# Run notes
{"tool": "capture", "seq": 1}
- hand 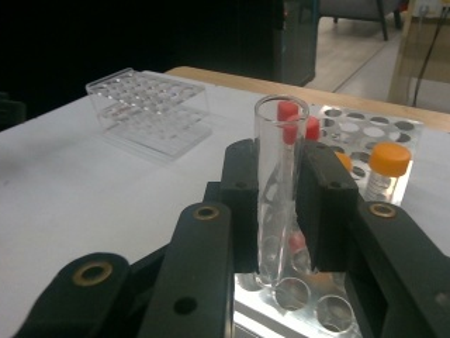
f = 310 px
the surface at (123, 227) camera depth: 32 cm.
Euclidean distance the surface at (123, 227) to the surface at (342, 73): 243 cm.
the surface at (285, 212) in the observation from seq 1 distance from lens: 10 cm.
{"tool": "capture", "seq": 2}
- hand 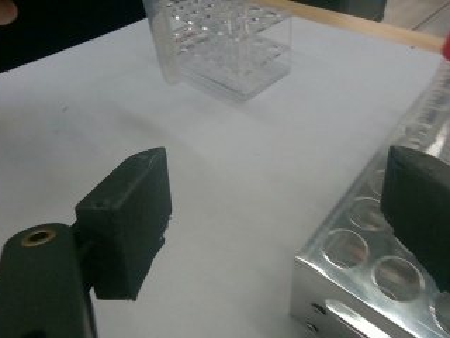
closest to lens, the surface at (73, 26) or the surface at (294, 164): The surface at (294, 164).
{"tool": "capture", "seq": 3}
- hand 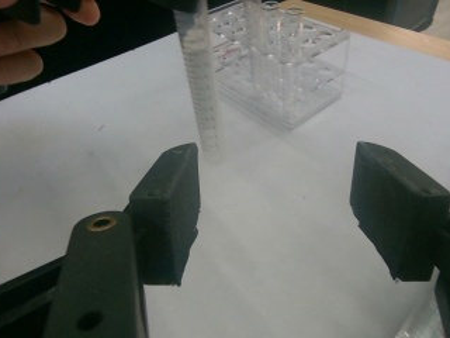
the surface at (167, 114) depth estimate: 35 cm.
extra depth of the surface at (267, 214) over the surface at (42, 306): 17 cm.
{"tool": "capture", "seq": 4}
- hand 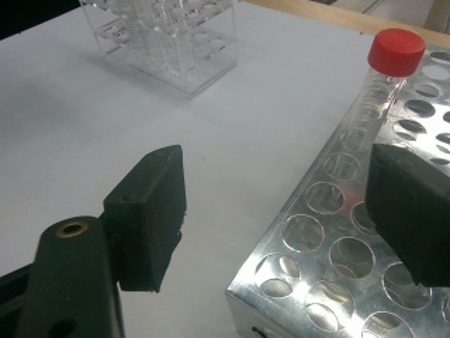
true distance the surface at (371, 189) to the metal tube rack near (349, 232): 5 cm.
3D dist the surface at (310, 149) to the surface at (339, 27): 23 cm.
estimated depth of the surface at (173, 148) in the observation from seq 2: 30 cm.
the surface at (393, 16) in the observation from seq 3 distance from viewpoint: 138 cm.
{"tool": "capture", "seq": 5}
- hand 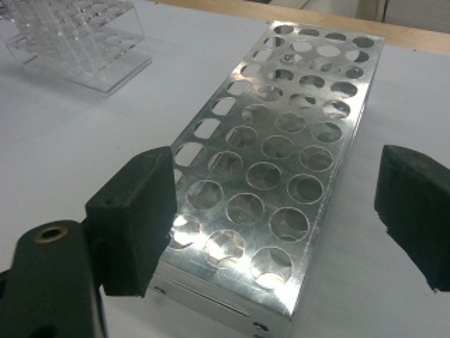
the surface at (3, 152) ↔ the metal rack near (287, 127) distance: 28 cm.
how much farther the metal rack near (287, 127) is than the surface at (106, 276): 12 cm.
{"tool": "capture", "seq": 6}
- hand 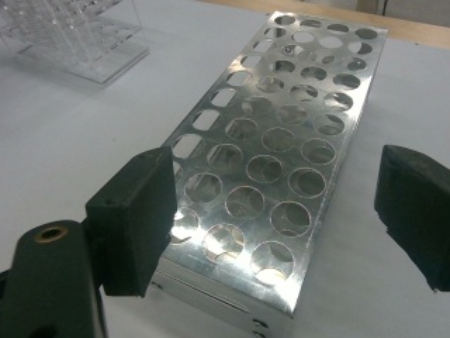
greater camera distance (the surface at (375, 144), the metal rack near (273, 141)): The surface at (375, 144).
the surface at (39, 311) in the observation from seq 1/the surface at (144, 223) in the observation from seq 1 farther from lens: The surface at (144, 223) in the observation from seq 1.
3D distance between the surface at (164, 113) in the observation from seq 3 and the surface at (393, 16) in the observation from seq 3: 150 cm.
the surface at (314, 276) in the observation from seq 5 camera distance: 20 cm.
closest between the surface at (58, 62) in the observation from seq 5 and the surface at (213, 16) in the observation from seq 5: The surface at (58, 62) in the observation from seq 5.
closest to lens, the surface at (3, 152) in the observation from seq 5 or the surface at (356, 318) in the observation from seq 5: The surface at (356, 318) in the observation from seq 5.
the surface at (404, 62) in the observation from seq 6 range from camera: 33 cm.
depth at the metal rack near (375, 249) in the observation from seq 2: 13 cm.
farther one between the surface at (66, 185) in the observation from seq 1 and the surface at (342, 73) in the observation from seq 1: The surface at (342, 73) in the observation from seq 1.
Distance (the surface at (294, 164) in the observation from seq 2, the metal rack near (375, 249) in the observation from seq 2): 14 cm.
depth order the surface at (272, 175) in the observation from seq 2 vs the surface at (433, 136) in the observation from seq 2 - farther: The surface at (272, 175) in the observation from seq 2.
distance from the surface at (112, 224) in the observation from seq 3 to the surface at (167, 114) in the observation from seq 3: 29 cm.
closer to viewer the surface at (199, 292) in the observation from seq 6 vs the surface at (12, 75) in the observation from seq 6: The surface at (199, 292) in the observation from seq 6.
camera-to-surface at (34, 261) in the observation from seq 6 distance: 6 cm.
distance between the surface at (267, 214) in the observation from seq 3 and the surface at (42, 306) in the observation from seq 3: 19 cm.
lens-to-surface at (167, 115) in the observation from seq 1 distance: 40 cm.
